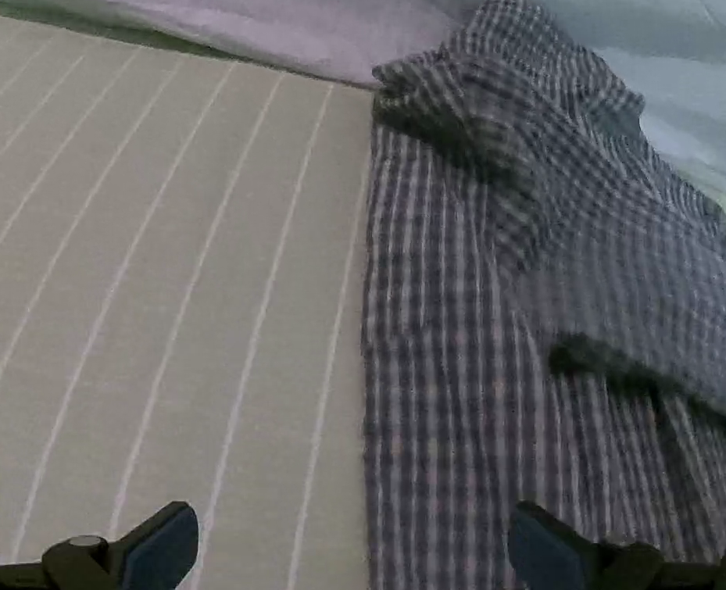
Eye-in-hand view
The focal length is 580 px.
<question>Tell me if the blue-grey checked shirt located at (509, 291) is nearer to the camera than 13 cm. Answer yes or no.</question>
<answer>no</answer>
<question>How far is the spot at pixel (292, 585) from the blue-grey checked shirt located at (509, 291) (cm)?</question>
<answer>~18.6 cm</answer>
<question>Which lies at a shorter distance from the camera: the spot at pixel (292, 585) or the green grid-patterned mattress located at (56, 291)?</question>
<answer>the spot at pixel (292, 585)</answer>
